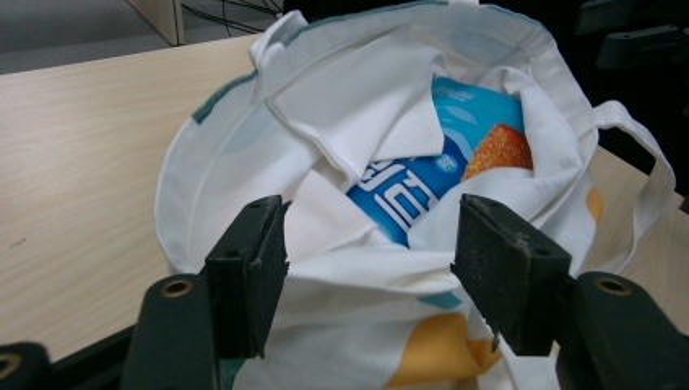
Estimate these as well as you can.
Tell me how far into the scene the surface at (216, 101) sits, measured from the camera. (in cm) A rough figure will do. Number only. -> 16
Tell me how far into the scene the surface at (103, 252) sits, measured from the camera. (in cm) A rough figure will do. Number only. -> 24
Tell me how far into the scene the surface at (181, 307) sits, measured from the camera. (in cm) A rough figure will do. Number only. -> 6
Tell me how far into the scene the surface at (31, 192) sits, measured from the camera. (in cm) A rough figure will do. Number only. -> 26
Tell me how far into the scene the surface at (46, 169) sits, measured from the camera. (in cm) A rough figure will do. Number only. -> 28
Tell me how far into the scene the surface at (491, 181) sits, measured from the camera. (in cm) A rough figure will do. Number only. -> 20
